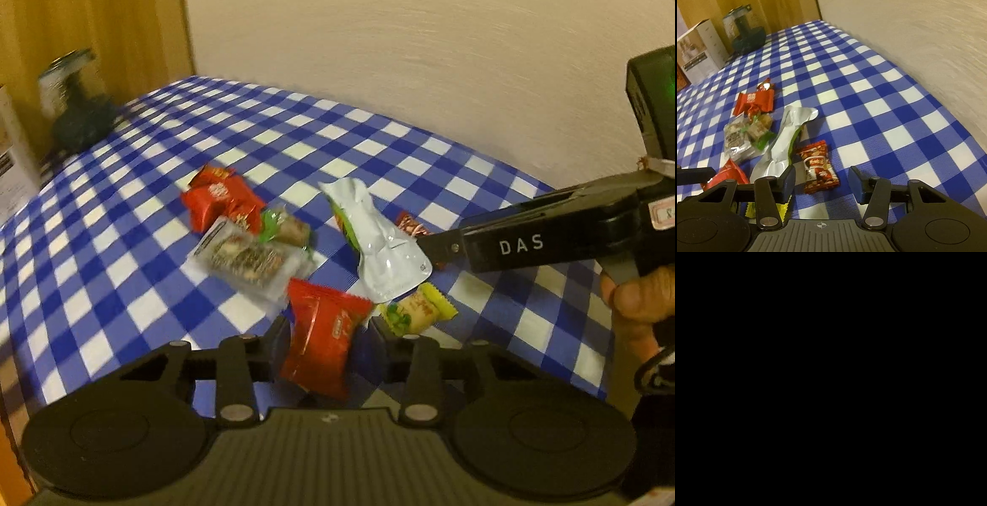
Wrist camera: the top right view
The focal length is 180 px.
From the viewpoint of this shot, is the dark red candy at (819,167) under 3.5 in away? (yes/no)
No
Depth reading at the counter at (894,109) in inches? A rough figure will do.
9 in
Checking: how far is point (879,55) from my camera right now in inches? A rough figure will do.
12 in
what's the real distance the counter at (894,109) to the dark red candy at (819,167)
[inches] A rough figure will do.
5 in
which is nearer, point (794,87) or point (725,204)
Point (725,204)
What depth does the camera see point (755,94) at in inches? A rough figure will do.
11 in
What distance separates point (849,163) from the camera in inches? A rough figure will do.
7 in
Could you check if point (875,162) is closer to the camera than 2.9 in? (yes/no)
No
